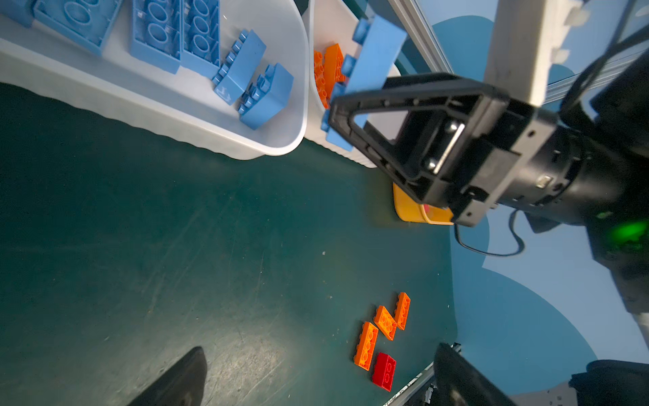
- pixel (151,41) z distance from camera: 17.5 centimeters
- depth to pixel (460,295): 76.0 centimeters
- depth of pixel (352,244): 37.2 centimeters
